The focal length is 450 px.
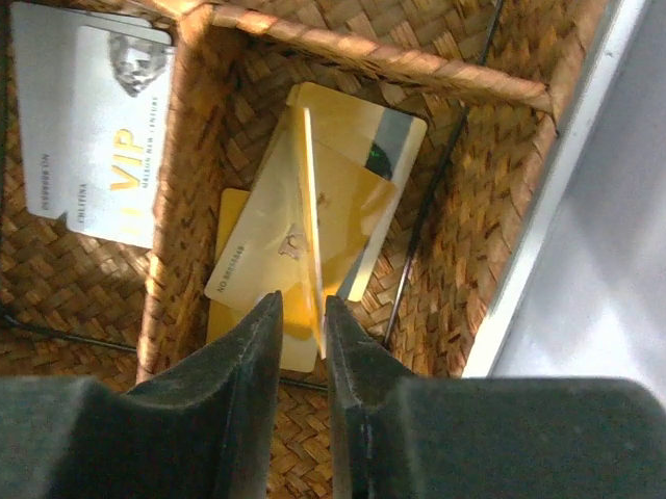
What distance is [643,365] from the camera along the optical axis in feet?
0.559

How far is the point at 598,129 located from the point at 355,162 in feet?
0.405

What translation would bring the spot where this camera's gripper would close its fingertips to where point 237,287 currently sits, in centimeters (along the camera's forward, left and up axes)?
(5.8, 3.4, 0.1)

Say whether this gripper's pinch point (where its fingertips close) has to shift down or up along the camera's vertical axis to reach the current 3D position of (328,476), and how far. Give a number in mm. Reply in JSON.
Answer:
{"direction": "down", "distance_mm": 71}

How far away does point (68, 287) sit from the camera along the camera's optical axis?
0.208 meters

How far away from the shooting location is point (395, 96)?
0.183 m

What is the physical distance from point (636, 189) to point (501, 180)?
95mm

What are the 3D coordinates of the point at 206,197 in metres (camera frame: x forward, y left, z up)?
(0.164, 0.047, 0.019)

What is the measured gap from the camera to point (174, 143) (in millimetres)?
114

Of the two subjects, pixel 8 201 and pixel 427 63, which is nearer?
pixel 427 63

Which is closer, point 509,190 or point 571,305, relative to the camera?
point 509,190

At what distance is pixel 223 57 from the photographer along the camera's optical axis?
0.450ft

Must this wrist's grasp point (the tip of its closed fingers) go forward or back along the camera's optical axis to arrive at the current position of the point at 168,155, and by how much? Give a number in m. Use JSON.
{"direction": "back", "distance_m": 0.035}

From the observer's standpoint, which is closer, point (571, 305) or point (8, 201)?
point (8, 201)

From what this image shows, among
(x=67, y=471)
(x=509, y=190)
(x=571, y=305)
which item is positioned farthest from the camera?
(x=571, y=305)

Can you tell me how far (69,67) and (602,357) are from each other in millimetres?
249

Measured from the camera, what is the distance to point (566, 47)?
0.110m

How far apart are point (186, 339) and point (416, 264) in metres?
0.104

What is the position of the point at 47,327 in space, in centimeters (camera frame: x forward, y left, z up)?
(21.4, 13.9, -3.8)

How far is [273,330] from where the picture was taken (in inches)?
4.48

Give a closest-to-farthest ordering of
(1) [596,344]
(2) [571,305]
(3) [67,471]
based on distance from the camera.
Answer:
(3) [67,471] → (1) [596,344] → (2) [571,305]

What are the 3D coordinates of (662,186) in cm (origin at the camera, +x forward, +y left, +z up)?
(17.8, -12.8, 2.4)

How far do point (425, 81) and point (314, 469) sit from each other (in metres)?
0.148

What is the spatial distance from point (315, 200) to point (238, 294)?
62 mm

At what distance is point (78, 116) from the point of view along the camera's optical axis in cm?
18.2

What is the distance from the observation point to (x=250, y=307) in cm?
21.0

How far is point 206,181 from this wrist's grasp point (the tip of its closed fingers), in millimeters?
56
